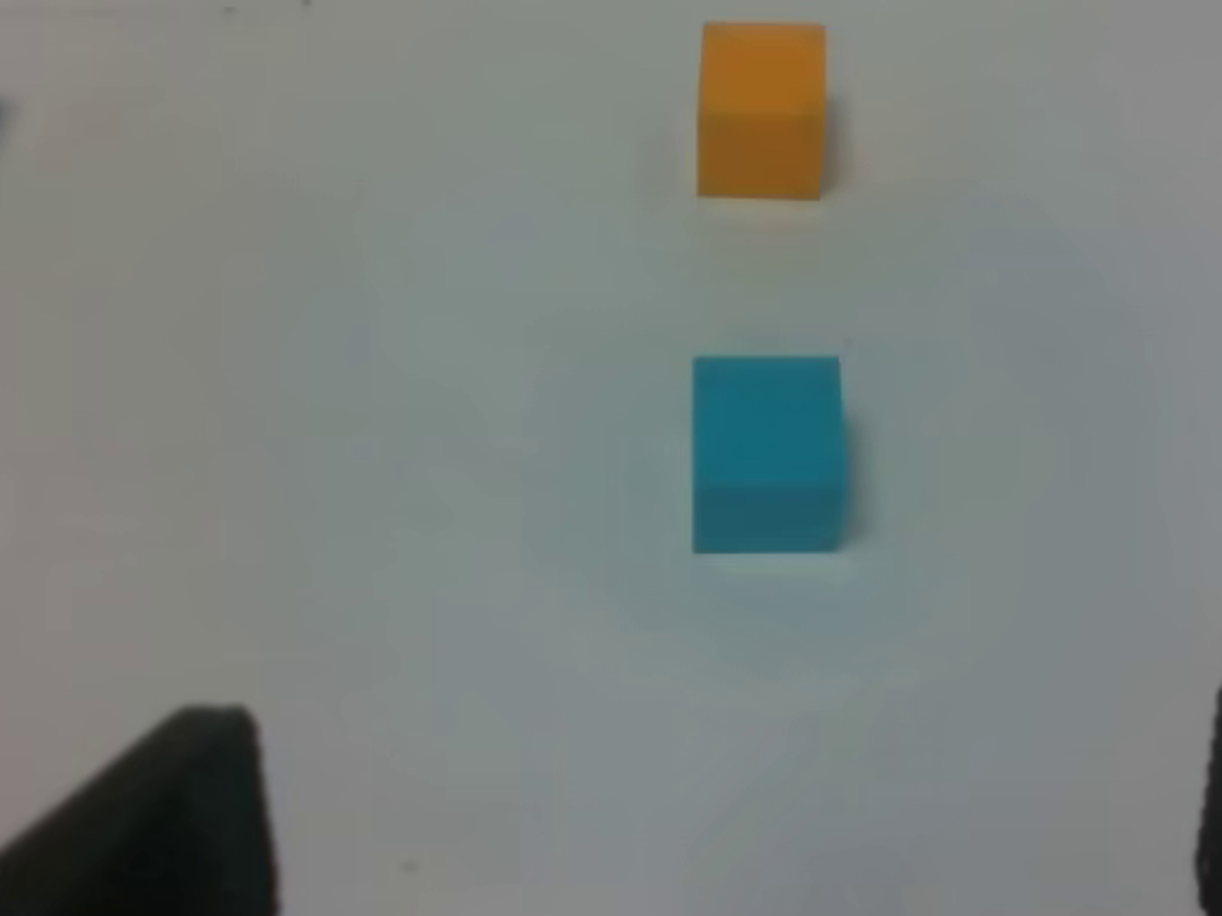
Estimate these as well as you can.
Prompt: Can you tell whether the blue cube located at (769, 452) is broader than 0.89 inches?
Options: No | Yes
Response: Yes

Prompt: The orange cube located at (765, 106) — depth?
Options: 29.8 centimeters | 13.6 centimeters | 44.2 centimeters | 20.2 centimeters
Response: 44.2 centimeters

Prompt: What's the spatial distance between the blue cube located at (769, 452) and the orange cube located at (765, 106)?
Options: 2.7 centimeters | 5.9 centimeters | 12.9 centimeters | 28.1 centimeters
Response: 12.9 centimeters

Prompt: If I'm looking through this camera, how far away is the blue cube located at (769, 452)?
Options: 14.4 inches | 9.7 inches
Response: 14.4 inches

